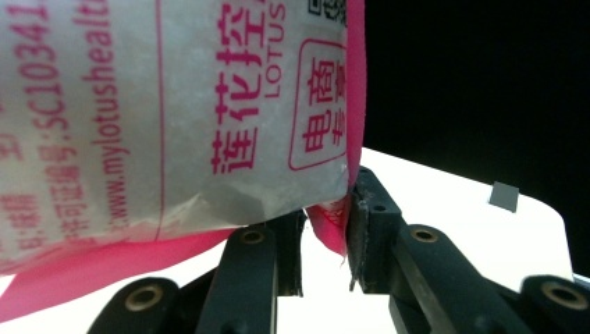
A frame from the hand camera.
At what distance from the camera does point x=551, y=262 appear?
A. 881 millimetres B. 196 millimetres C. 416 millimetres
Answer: B
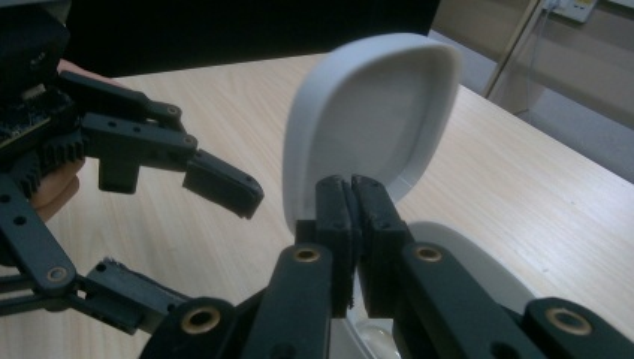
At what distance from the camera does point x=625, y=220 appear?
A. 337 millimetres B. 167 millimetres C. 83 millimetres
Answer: A
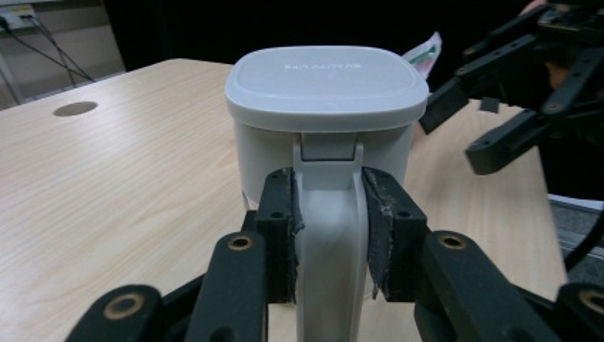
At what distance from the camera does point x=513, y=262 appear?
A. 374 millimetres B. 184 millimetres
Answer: B
